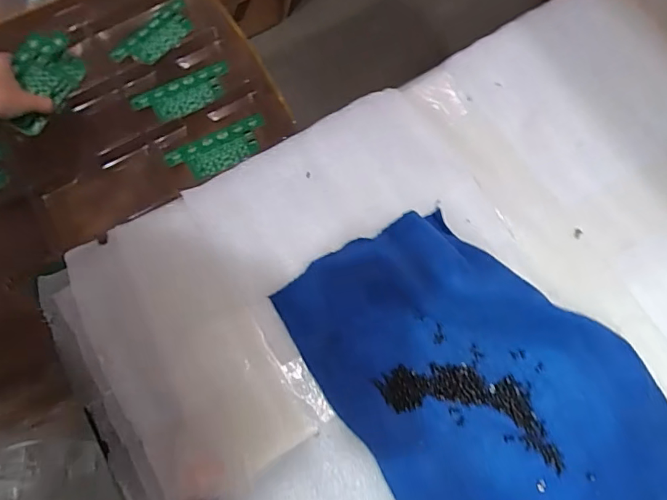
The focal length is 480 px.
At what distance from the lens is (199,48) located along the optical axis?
680mm

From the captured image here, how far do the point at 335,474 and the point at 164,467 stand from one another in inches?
3.83

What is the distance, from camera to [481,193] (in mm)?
324

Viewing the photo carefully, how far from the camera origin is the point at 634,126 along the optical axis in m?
0.346

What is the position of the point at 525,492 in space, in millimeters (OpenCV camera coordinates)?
(107, 135, 265)

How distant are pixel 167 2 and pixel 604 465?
0.743 metres

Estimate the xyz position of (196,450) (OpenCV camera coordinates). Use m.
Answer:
(-0.079, 0.115, 0.274)

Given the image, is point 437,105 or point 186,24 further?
point 186,24

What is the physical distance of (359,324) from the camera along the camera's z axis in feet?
0.944

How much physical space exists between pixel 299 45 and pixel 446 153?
45.18 inches

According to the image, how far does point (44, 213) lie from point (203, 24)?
1.113 feet

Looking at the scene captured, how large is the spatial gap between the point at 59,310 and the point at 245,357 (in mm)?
121

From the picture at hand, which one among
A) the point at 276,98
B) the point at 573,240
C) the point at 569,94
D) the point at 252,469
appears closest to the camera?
the point at 252,469

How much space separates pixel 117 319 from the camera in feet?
0.967

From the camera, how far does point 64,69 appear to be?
64.1cm

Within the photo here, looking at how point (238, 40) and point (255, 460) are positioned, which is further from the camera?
point (238, 40)

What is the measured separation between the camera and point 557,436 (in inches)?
10.85

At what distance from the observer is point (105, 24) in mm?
682

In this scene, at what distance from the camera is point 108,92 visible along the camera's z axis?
0.656m

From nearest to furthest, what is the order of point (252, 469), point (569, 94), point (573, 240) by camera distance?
point (252, 469) → point (573, 240) → point (569, 94)

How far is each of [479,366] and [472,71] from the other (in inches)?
8.39

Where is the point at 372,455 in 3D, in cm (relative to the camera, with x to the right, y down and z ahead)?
(2.3, 11.8, 27.4)

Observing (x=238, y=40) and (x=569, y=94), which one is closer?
(x=569, y=94)
